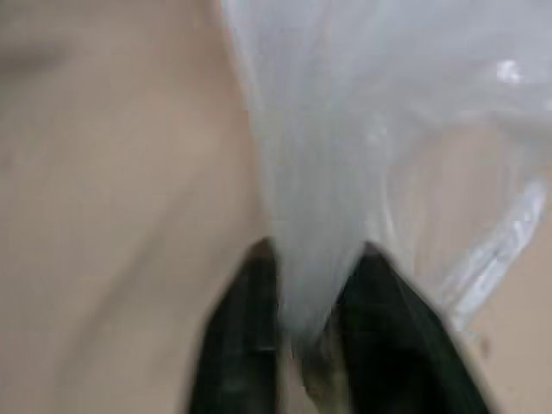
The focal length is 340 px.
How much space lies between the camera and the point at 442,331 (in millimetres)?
64

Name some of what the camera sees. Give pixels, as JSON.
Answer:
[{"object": "bag", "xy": [346, 129]}]

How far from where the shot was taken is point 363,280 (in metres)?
0.067

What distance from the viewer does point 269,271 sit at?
0.069 meters

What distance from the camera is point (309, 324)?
0.071m
